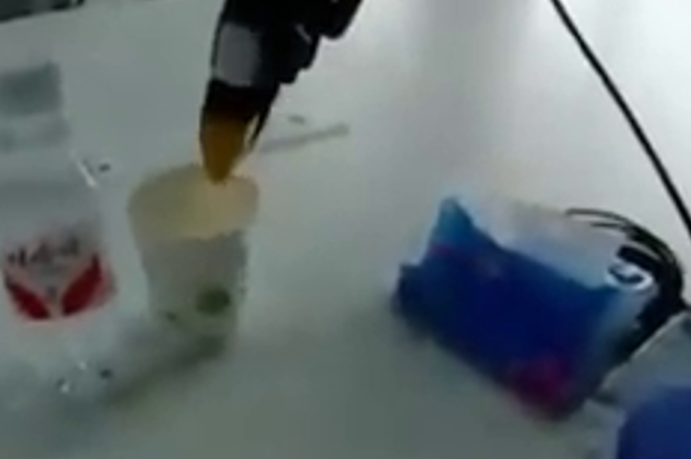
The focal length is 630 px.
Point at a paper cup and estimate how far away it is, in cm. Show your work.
Pixel: (195, 219)
Edges: (175, 327), (198, 168)
Size in pixels = √((198 − 175)² + (327 − 168)²) = 161 px
Actual size ≈ 8.9 cm
Depth = focal length × actual size ÷ size in pixels = 630 × 8.9 ÷ 161 = 34.8 cm
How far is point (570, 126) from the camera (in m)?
0.66
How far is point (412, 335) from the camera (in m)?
0.37
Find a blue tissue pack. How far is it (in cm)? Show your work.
Pixel: (519, 287)
Edges: (476, 367), (567, 220)
Size in pixels = √((567 − 476)² + (367 − 220)²) = 173 px
Actual size ≈ 10.2 cm
Depth = focal length × actual size ÷ size in pixels = 630 × 10.2 ÷ 173 = 37.1 cm
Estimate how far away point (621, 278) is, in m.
0.36
